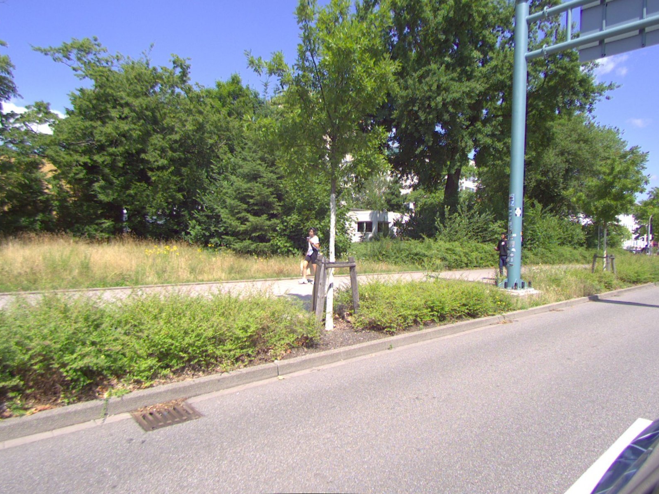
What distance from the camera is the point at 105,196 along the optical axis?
18203 millimetres

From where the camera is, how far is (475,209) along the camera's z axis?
22.1m

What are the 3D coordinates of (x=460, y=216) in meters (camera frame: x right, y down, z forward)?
(7.37, -1.68, 23.38)

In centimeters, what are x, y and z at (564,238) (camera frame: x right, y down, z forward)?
(1534, -52, 2743)

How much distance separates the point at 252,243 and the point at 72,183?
11199mm

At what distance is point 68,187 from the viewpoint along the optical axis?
807 inches

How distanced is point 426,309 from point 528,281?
4915 mm

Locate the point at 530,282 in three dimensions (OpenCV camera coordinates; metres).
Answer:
(5.57, 0.94, 11.62)

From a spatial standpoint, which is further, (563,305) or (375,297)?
(563,305)

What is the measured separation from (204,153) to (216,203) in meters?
3.70

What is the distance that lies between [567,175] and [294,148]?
31.1 metres

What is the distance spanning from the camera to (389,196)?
5940 centimetres

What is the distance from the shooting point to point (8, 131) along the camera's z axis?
18472 millimetres

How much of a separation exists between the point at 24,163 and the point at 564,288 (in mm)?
21687

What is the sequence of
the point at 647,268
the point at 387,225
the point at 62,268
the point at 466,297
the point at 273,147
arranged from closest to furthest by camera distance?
the point at 273,147 < the point at 466,297 < the point at 62,268 < the point at 647,268 < the point at 387,225

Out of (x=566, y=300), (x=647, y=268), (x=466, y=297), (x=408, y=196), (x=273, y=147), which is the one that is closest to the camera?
(x=273, y=147)

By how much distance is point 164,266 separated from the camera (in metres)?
11.2

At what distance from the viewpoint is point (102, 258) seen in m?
11.3

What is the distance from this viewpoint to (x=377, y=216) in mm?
38582

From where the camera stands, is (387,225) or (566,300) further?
(387,225)

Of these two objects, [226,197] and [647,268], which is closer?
[647,268]

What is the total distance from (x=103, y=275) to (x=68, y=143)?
35.8 feet

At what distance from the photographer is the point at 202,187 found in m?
21.8
